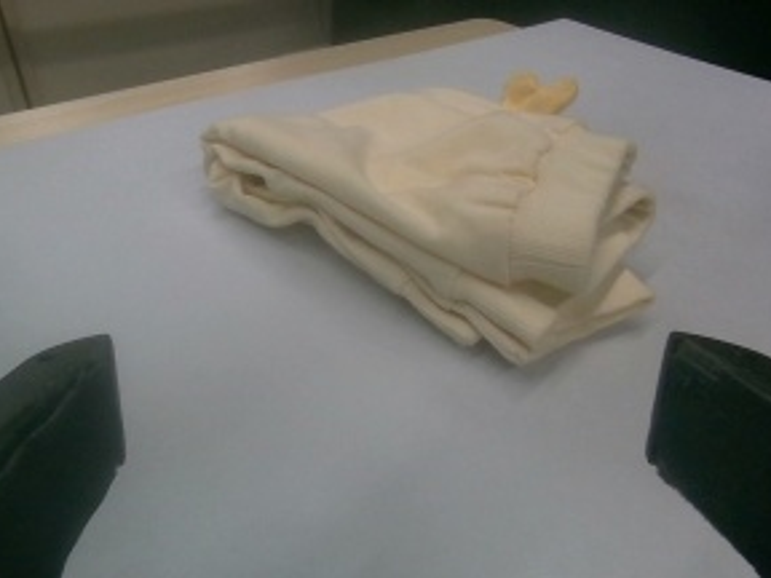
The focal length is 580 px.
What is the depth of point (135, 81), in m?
1.45
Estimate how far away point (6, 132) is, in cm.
39.8
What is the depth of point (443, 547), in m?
0.18
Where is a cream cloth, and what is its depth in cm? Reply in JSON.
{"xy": [467, 194], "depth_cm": 22.2}
